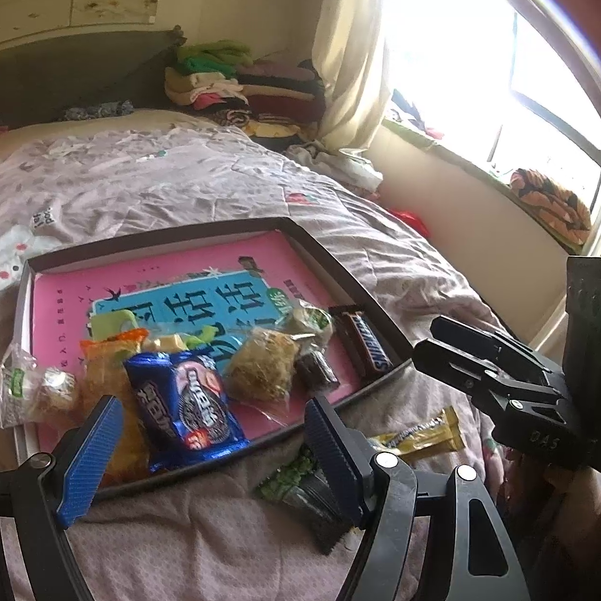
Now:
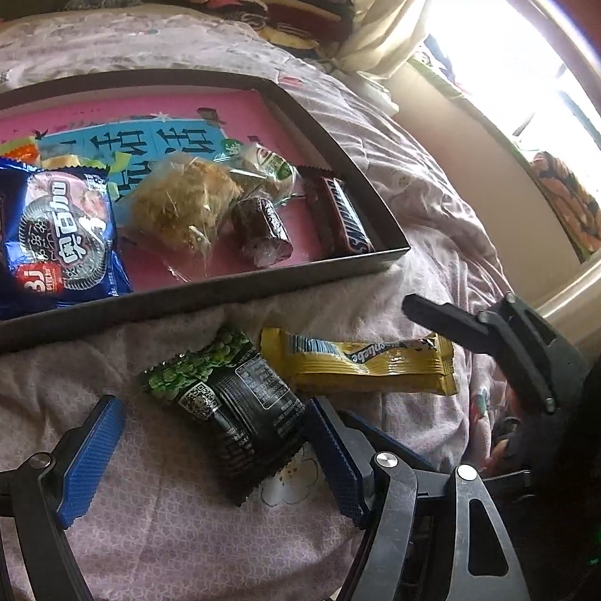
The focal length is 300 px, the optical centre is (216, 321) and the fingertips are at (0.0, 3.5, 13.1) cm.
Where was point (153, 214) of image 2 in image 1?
[248, 380]
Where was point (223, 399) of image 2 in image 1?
[310, 493]
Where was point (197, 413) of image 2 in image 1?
[295, 505]
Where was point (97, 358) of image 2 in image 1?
[230, 481]
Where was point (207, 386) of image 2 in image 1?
[299, 488]
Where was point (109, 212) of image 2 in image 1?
[221, 384]
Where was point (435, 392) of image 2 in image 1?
[449, 451]
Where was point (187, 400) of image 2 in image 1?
[288, 498]
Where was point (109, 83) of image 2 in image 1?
[159, 239]
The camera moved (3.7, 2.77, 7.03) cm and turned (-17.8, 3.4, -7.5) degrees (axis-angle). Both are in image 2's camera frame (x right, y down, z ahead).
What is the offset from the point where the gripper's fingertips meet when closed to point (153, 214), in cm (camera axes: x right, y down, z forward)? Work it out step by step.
Match in image 1: (248, 380)
Lens distortion: small
With the camera's turn undone = (248, 380) rotated by (17.8, -3.4, 7.5) degrees = (228, 289)
Parallax in x = 228 − 153 = 75 px
Pixels from centre = 228 − 216 = 12 px
Depth = (focal length × move right − pixels from centre × move ahead) ÷ parallax = (300 × 3.7 − 12 × 7.03) ÷ 75 = (1110 − 84.36) ÷ 75 = 1025.64 ÷ 75 = 13.7 cm
Right of the camera ≈ -3.1 cm
Down from the camera ≈ -5.2 cm
From the fingertips = (right, down, depth) − fingertips = (-3.1, -5.2, 13.7) − (0.0, 3.5, 13.1) = (-3.1, -8.7, 0.6) cm
Between the fingers? no
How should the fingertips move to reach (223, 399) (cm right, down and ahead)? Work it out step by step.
Match in image 1: (310, 493)
Lens distortion: too large to triangulate
Depth by eye ≈ 11.4 cm
Right of the camera = (x − centre x) × depth ÷ focal length = (223 − 216) × 11.4 ÷ 300 = 0.3 cm
Down from the camera = (y − centre y) × depth ÷ focal length = (399 − 321) × 11.4 ÷ 300 = 3.0 cm
From the fingertips = (right, down, depth) − fingertips = (0.3, 3.0, 11.4) − (0.0, 3.5, 13.1) = (0.3, -0.5, -1.7) cm
Between the fingers? yes
